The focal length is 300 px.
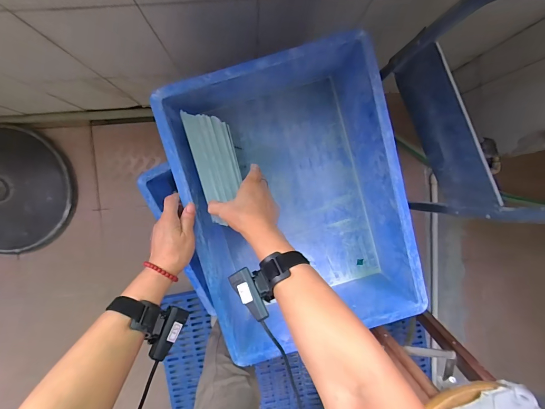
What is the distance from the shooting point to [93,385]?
1.014 ft

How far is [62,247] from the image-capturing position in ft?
3.613

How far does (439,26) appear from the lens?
46.2 cm

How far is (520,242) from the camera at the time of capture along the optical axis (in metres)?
1.372

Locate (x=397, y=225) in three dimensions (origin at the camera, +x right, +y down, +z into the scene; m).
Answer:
(0.213, 0.036, 0.508)

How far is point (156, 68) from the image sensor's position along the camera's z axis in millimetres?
723

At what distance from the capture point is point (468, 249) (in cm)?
162.8

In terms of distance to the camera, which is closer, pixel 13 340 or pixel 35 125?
pixel 35 125

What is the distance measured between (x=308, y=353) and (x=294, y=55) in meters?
0.409

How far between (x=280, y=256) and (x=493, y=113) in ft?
2.695

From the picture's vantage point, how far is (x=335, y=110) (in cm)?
62.4

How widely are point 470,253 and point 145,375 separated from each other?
5.647 feet

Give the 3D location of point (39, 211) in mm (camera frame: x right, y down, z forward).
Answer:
(-845, 24, 1078)

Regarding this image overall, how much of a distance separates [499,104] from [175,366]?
1.346 metres

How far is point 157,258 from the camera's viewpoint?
420 millimetres

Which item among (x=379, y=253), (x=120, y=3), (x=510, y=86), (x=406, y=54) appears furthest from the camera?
(x=510, y=86)

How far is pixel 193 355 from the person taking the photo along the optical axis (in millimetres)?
1117

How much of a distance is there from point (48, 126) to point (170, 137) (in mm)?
896

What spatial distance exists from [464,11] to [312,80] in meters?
0.258

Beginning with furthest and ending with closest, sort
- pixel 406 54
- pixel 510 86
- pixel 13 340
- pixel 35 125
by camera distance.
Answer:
1. pixel 13 340
2. pixel 35 125
3. pixel 510 86
4. pixel 406 54

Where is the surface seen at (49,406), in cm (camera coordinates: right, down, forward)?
(-20.9, 19.0, 28.0)

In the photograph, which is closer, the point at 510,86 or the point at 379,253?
the point at 379,253
